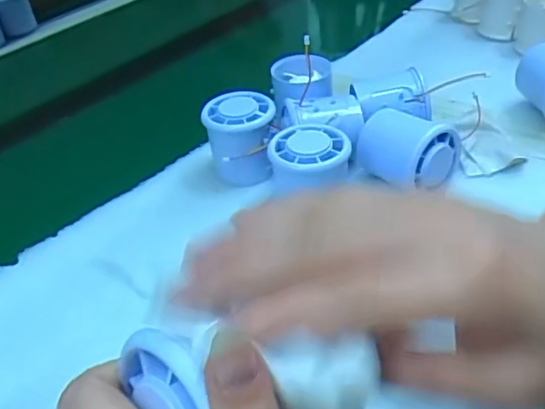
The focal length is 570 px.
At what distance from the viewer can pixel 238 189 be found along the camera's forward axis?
1.457 ft

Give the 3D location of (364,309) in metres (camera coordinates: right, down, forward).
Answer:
(0.025, 0.028, 0.154)

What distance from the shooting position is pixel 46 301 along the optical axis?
1.231 feet

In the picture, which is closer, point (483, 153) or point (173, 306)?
point (173, 306)

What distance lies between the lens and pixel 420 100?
1.463 feet

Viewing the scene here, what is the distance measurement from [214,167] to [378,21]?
3.977 feet

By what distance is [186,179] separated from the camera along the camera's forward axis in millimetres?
466

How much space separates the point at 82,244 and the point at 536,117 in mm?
384

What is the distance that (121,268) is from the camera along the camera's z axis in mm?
401

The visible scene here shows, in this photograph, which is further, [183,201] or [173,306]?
[183,201]

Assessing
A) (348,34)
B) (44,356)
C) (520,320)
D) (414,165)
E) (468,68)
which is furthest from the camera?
(348,34)

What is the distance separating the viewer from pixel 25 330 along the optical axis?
0.355 meters

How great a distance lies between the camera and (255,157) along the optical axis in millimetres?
442

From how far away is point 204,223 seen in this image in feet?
1.395

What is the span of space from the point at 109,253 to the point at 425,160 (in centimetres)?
23.3

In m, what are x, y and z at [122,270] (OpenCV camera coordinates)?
(-0.104, 0.046, 0.399)

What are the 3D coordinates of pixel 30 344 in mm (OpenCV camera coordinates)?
(-145, 84, 345)

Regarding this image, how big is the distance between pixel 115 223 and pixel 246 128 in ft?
0.403

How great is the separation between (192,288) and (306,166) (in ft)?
0.701

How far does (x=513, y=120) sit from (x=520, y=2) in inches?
6.59

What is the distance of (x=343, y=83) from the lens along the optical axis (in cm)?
55.3

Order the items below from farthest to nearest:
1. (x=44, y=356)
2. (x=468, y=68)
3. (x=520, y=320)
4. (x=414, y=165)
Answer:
(x=468, y=68) > (x=414, y=165) > (x=44, y=356) > (x=520, y=320)

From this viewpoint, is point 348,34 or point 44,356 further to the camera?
point 348,34
